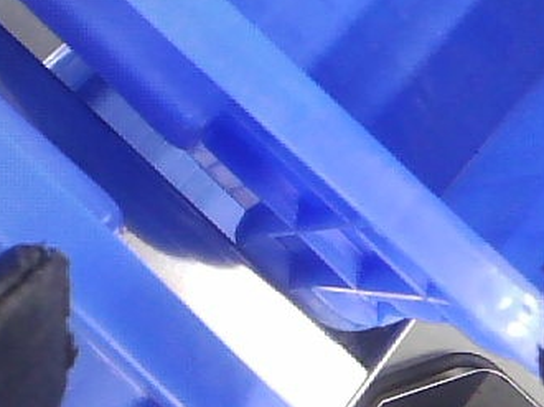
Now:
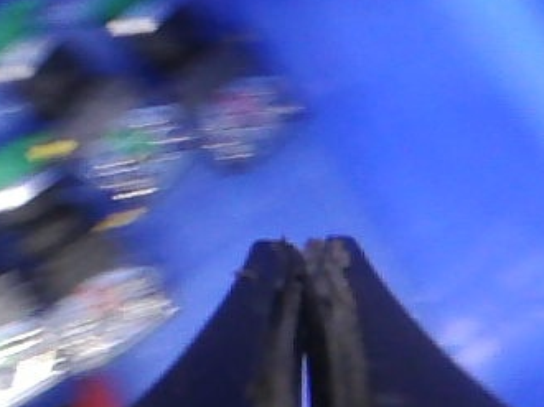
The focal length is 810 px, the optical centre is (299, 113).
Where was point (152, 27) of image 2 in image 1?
out of view
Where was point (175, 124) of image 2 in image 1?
out of view
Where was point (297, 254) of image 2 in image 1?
on the gripper
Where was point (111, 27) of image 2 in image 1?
out of view
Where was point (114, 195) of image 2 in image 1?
out of view
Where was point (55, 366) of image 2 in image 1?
out of view
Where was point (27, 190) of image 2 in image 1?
out of view
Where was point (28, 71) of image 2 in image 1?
out of view
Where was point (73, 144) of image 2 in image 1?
out of view
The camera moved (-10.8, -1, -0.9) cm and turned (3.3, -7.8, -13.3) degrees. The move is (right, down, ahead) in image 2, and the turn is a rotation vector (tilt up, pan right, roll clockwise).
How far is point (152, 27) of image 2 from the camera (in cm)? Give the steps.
Match in image 1: out of view, so can't triangulate
Estimated depth ≈ 26.8 cm
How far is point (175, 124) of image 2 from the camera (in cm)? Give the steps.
Match in image 1: out of view, so can't triangulate
Estimated depth ≈ 26.4 cm
